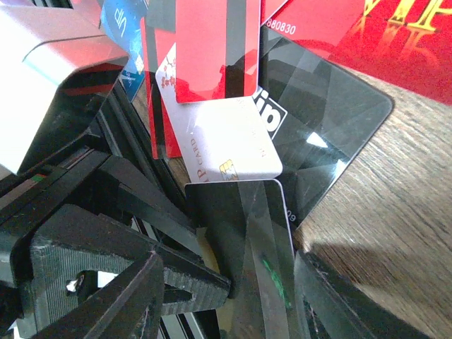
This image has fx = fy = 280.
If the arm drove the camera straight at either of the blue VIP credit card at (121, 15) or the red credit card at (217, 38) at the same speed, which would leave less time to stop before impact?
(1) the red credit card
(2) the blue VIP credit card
1
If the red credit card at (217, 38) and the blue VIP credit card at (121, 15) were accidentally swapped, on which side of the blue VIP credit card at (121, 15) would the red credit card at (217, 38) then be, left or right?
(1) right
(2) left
2
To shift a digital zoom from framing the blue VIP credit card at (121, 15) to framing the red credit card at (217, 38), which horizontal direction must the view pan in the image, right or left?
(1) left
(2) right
2
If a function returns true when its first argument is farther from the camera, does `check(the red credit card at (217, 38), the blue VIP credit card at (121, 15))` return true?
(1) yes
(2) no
2
